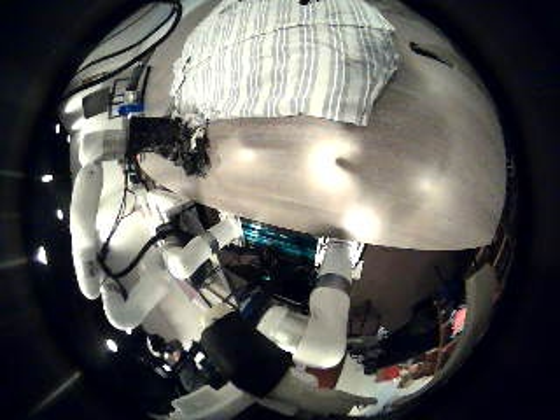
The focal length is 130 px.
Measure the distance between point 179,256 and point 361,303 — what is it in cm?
203.6

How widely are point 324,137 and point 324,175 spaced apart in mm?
74

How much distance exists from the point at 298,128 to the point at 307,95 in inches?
2.61

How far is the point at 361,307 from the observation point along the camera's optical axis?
129.0 cm

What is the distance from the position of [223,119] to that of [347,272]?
0.52 meters

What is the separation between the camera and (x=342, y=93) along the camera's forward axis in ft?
0.52

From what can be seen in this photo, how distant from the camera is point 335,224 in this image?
0.28 metres

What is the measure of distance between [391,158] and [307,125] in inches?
6.58

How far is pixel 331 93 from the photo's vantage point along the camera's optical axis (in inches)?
6.53

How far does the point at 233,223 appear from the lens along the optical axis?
0.56 m

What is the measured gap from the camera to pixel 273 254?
1.765ft

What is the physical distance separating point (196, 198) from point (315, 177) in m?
0.48

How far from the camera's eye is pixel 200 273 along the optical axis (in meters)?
1.60

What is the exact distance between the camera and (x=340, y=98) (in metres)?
0.16

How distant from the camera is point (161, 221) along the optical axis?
6.400 ft

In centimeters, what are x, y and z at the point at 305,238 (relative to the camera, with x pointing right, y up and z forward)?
(10.3, -11.1, 44.0)

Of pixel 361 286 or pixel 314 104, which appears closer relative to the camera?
pixel 314 104

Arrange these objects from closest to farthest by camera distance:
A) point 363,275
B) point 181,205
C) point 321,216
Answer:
1. point 321,216
2. point 363,275
3. point 181,205

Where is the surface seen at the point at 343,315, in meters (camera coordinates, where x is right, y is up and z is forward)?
(0.132, -0.210, 0.187)

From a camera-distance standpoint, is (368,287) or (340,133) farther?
(368,287)

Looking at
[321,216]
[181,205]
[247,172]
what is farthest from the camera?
[181,205]

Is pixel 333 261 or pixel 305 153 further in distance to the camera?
pixel 333 261

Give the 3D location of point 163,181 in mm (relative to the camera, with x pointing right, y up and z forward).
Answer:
(-688, 157, 653)
